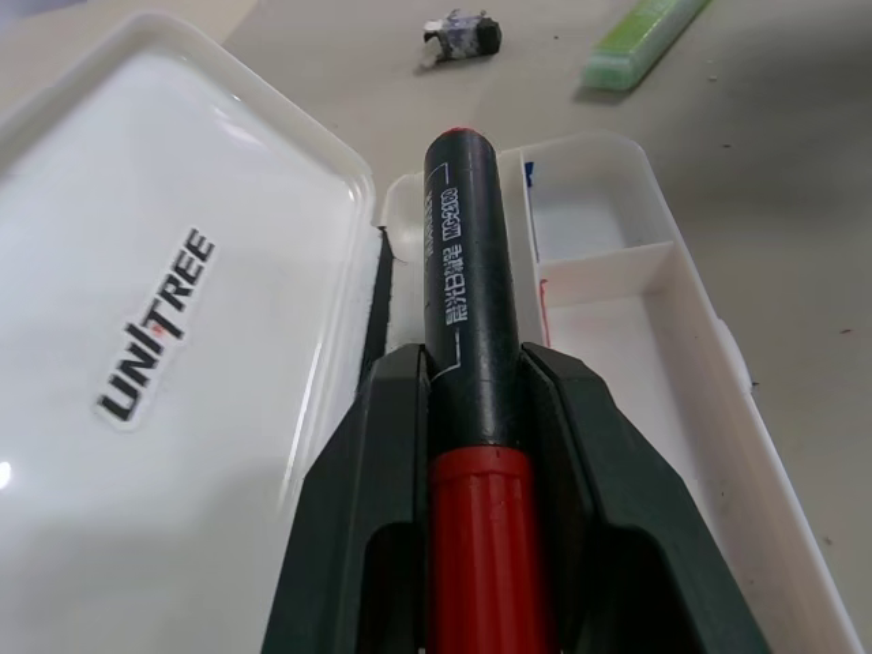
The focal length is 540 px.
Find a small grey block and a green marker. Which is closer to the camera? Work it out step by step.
Small grey block: at (463, 33), depth ≈ 26.1 cm
Green marker: at (641, 38), depth ≈ 22.0 cm
Depths: 22.0 < 26.1
Answer: green marker
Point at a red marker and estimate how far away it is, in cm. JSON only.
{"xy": [472, 368], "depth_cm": 8.8}
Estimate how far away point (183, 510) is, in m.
0.105
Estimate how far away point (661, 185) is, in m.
0.175
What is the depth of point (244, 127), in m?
0.172
